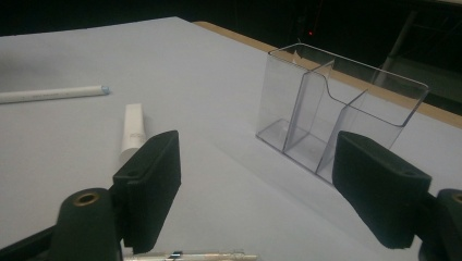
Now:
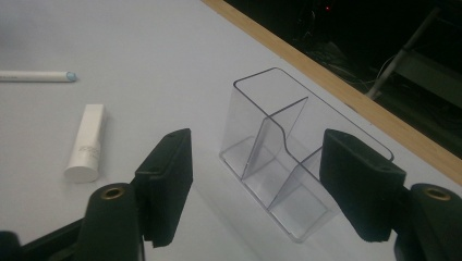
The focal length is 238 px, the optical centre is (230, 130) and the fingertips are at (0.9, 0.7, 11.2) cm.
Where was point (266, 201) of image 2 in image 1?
[312, 167]
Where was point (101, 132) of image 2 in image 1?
[144, 124]
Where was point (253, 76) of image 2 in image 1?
[283, 49]
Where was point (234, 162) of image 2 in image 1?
[272, 139]
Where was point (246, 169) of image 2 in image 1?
[286, 142]
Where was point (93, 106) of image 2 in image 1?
[132, 105]
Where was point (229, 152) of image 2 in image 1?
[264, 133]
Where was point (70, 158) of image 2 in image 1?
[122, 145]
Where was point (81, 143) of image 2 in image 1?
[129, 132]
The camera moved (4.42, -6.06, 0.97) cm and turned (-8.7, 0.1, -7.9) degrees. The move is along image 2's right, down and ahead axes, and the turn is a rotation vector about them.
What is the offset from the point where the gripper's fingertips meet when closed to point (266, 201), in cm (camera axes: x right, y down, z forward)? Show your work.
In image 1: (312, 167)
Lens distortion: small
Without the rotation = (312, 167) rotated by (8.7, -0.1, 7.9) degrees = (307, 141)
Disparity in y = 141 - 201 = -60 px
Pixels from centre = 141 - 130 = 11 px
Depth = (focal length * move down - pixels from centre * move ahead) / disparity = (238 * (-6.06) - 11 * 0.97) / (-60) = (-1442.28 - 10.67) / (-60) = -1452.95 / (-60) = 24.2 cm
Right of the camera = (x - centre x) * depth / focal length = (266 - 230) * 24.2 / 238 = 3.7 cm
Down from the camera = (y - centre y) * depth / focal length = (201 - 130) * 24.2 / 238 = 7.2 cm
From the fingertips = (right, down, depth) - fingertips = (3.7, 7.2, 24.2) - (0.9, 0.7, 11.2) = (2.8, 6.5, 13.0) cm
Between the fingers? no
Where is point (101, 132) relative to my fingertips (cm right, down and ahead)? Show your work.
In image 1: (144, 124)
Lens distortion: small
Without the rotation = (144, 124) rotated by (8.7, -0.1, 7.9) degrees = (146, 75)
Disparity in y = 75 - 132 = -57 px
Pixels from centre = 75 - 130 = -55 px
Depth = (focal length * move down - pixels from centre * move ahead) / disparity = (238 * (-6.06) - (-55) * 0.97) / (-57) = (-1442.28 - (-53.35)) / (-57) = -1388.93 / (-57) = 24.4 cm
Right of the camera ~ -13.4 cm
Down from the camera ~ 0.2 cm
From the fingertips = (right, down, depth) - fingertips = (-13.4, 0.2, 24.4) - (0.9, 0.7, 11.2) = (-14.3, -0.5, 13.2) cm
Between the fingers? no
